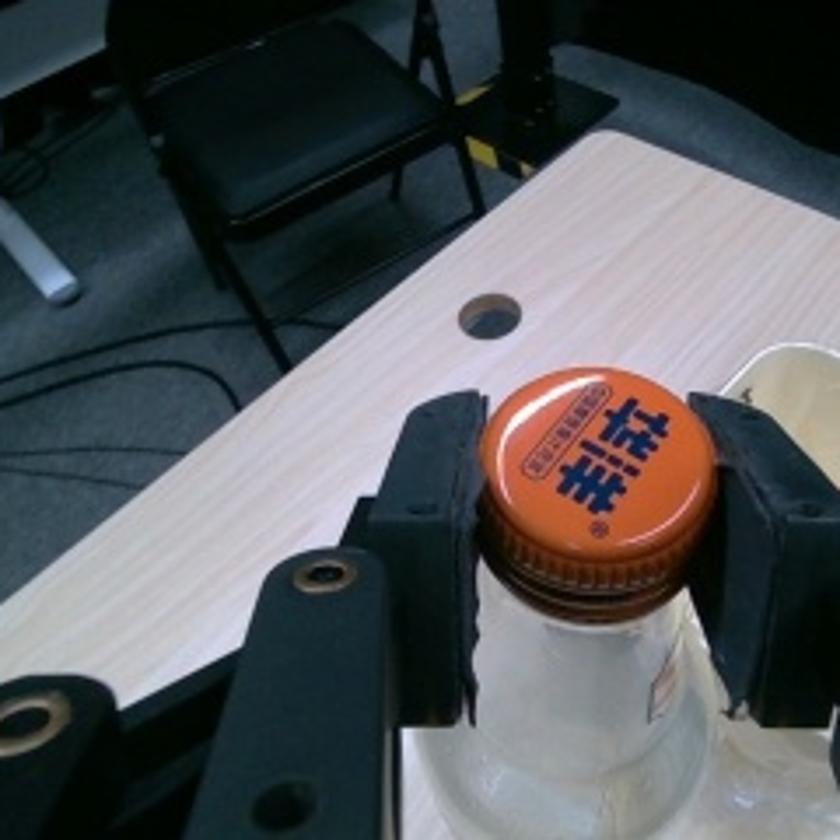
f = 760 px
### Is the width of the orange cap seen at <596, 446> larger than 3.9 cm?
No

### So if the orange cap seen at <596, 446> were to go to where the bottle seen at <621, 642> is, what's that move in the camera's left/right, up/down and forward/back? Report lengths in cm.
Right: 0.3 cm, then down: 2.5 cm, then forward: 0.4 cm

